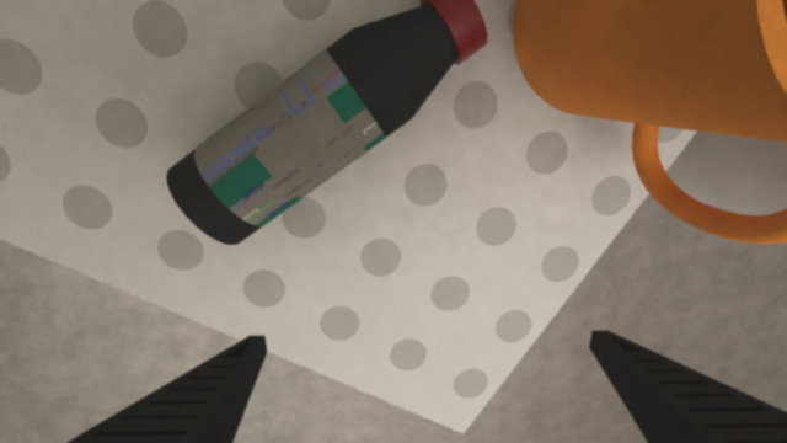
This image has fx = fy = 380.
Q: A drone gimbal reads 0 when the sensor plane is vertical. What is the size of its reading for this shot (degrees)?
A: 72
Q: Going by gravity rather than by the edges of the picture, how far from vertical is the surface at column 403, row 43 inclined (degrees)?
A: 67
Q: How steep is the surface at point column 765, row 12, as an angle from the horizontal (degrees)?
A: 0
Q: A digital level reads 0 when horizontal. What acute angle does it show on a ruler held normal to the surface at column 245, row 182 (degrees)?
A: 86
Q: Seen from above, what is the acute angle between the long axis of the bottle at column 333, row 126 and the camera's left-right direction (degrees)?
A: 35
